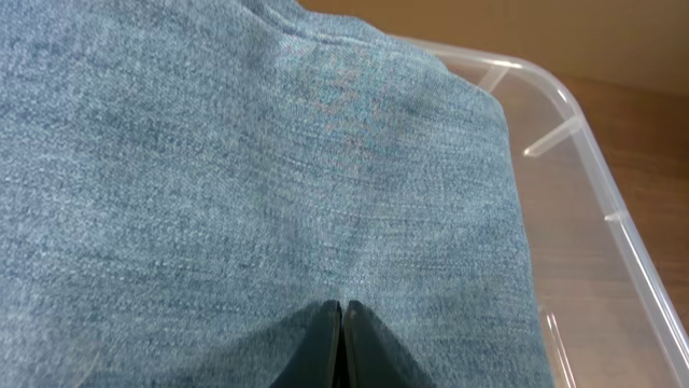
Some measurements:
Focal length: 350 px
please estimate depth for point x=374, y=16 32.5cm
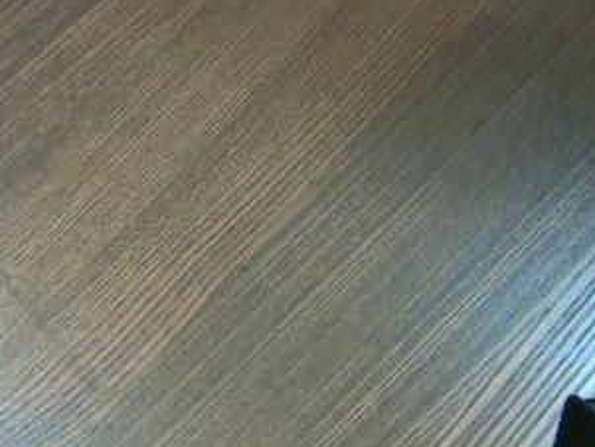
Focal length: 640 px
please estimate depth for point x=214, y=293 29.6cm
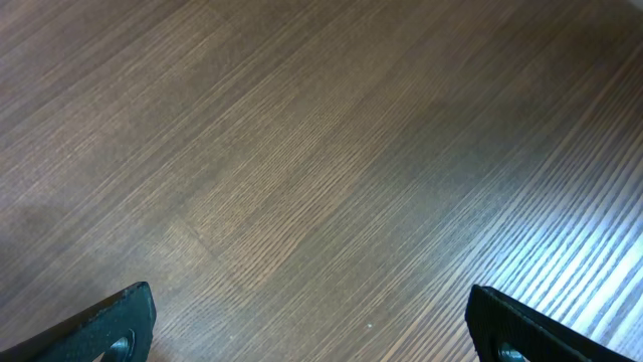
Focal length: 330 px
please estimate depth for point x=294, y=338 28.1cm
